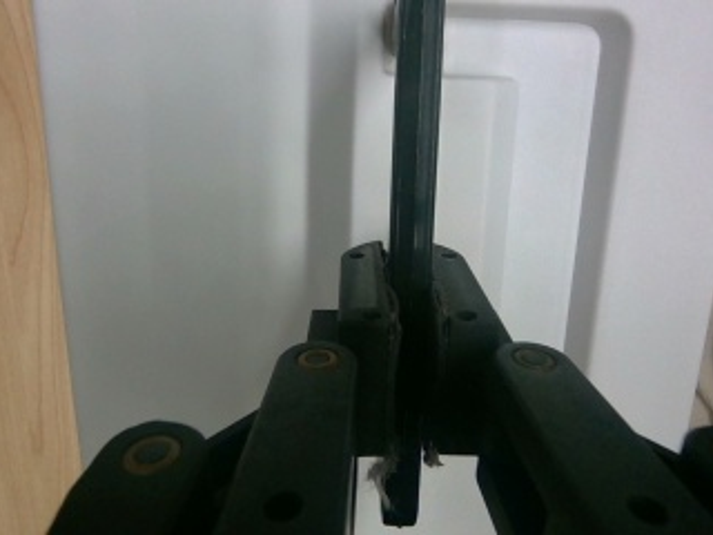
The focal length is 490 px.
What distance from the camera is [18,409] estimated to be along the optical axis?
285 millimetres

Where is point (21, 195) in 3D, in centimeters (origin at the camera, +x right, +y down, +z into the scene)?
(-18.1, -3.9, 25.8)

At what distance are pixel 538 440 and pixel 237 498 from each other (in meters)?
0.035

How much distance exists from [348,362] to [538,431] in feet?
0.092

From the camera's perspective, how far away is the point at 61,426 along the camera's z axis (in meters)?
0.289

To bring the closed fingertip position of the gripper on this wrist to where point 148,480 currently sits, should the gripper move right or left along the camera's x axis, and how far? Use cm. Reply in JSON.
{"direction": "left", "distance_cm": 3.2}

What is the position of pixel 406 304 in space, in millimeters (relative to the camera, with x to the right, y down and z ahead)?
(9, 7, 90)

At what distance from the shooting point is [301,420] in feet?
0.201

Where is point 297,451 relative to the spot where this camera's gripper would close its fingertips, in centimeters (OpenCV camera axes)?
(-1.5, 1.4, -5.7)

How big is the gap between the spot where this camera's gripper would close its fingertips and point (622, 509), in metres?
0.070

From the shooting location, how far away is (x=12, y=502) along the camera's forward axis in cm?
29.9

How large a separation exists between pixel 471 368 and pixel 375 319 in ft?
0.057

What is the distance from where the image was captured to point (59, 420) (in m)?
0.288

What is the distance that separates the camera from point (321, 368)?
7.2cm

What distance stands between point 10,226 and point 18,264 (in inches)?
0.84

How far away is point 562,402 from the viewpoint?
64 mm

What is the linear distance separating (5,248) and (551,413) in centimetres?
29.9

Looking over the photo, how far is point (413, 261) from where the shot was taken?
8.9cm

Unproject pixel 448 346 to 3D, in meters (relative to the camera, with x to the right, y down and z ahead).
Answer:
(0.015, 0.013, 0.078)

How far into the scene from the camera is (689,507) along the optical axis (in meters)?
0.048

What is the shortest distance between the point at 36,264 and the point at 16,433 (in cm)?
10.8
